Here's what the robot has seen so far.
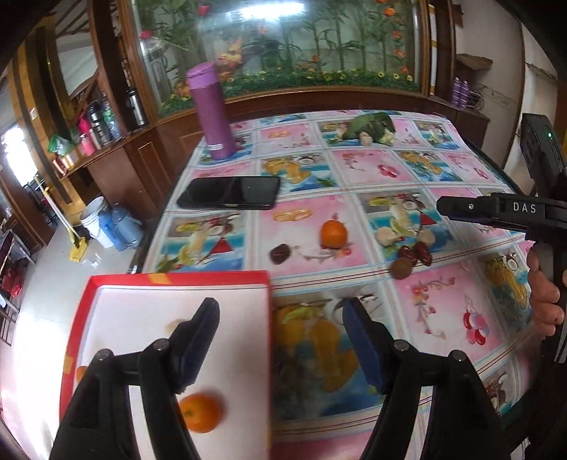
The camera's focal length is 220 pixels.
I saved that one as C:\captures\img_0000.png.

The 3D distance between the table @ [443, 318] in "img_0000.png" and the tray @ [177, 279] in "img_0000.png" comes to 29 cm.
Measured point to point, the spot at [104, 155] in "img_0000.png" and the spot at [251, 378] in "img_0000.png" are 157 cm apart.
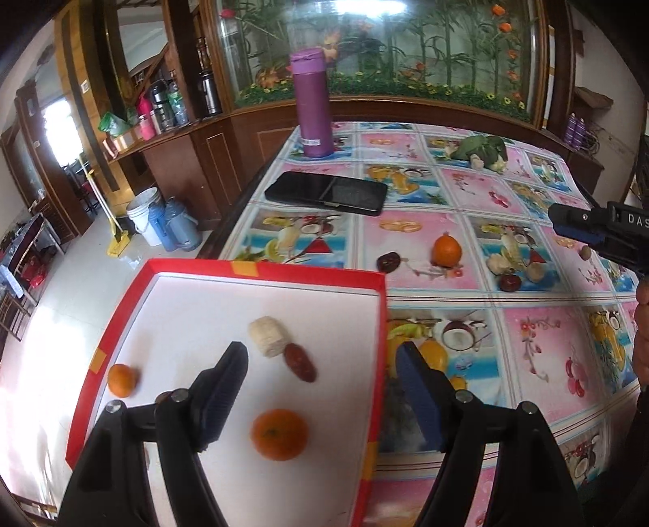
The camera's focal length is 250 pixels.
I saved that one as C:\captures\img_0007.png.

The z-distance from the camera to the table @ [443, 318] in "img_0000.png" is 17 cm.
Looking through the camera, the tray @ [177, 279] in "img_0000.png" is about 21 cm away.
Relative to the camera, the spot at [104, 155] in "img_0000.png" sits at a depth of 99 cm.
